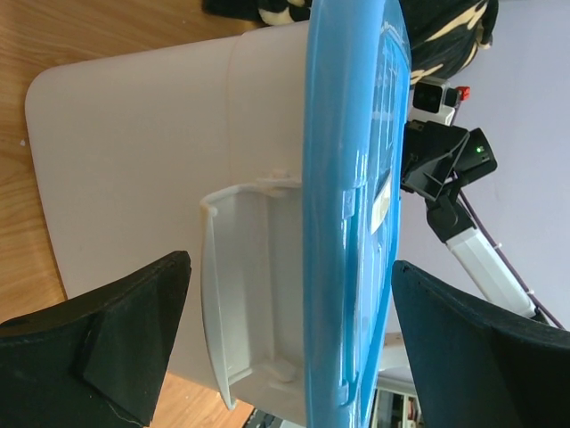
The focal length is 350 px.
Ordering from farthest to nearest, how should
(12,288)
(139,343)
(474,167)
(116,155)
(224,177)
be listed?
(474,167), (12,288), (116,155), (224,177), (139,343)

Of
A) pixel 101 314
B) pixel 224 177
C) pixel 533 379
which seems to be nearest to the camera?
pixel 533 379

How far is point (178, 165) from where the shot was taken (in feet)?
0.500

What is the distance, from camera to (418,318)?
115mm

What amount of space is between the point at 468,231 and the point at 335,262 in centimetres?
51.3

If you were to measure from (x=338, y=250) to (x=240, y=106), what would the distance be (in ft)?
0.225

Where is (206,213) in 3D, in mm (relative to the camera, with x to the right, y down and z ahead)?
(-28, -1, 117)

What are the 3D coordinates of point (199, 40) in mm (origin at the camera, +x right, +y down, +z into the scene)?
(-86, -166, 326)

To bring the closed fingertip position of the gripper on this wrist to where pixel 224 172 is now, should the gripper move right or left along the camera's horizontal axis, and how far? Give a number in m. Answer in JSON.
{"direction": "left", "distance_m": 0.026}

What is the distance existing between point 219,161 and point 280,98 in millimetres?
37

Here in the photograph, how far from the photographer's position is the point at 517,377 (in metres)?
0.065

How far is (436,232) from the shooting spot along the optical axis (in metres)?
0.565

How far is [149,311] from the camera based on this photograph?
0.354 feet

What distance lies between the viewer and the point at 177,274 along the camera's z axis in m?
0.134

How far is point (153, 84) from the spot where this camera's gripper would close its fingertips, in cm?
9.8

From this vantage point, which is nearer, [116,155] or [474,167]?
[116,155]

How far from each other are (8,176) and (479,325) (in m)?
0.222

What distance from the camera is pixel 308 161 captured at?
0.105 meters

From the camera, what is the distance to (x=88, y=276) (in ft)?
0.651

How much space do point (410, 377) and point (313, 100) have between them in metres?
0.990

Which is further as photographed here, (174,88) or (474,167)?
(474,167)

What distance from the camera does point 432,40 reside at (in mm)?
477

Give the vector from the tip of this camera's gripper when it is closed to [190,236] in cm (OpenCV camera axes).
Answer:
(-4.5, -1.0, 1.0)

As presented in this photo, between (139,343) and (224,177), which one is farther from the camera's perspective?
(224,177)

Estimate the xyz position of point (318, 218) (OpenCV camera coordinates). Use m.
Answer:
(0.009, 0.000, 0.107)

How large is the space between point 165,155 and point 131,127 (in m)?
0.023

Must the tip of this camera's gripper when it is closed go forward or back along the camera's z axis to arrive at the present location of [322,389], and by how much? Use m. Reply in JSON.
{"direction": "back", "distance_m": 0.025}
